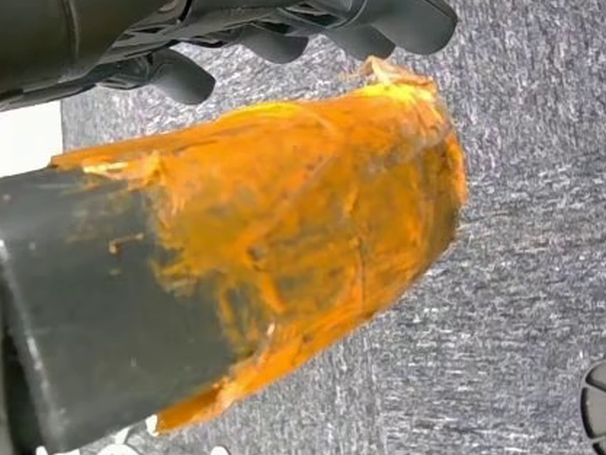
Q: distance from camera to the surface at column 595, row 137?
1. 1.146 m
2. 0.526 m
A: 2.
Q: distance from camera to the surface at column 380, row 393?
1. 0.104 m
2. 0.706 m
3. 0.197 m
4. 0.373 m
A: 2.
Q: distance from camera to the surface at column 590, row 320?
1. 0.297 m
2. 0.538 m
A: 2.
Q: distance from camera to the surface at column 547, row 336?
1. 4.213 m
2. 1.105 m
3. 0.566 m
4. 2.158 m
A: 3.
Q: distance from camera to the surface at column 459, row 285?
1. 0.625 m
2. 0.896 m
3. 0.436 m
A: 1.
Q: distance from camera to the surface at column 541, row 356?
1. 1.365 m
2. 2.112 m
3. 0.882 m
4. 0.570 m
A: 4.
